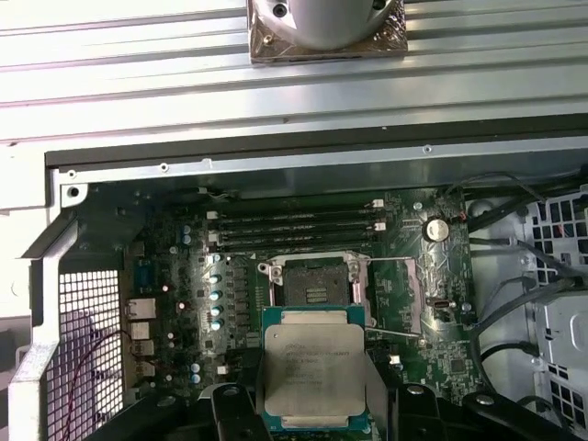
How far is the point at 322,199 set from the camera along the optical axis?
335mm

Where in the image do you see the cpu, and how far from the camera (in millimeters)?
[312, 365], 159 millimeters

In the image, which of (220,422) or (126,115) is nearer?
(220,422)

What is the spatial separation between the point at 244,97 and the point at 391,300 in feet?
0.801

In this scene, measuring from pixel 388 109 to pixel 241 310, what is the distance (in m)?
0.239

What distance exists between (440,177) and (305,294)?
153mm

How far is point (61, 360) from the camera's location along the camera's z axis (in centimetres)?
22.0

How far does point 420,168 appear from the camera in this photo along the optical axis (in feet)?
0.845

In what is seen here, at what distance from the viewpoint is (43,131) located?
360 millimetres

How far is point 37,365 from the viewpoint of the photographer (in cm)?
19.0

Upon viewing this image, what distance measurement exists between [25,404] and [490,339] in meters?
0.355

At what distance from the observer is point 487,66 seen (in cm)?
36.4

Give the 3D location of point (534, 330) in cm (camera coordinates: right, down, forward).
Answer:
(22.5, 9.8, 33.5)

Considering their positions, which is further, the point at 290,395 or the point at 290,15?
the point at 290,15

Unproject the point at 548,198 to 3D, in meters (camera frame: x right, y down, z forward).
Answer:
(0.223, -0.022, 0.312)

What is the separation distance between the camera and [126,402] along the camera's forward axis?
29.4 centimetres

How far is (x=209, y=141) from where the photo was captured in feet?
0.629

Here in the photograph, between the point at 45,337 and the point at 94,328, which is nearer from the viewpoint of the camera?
the point at 45,337
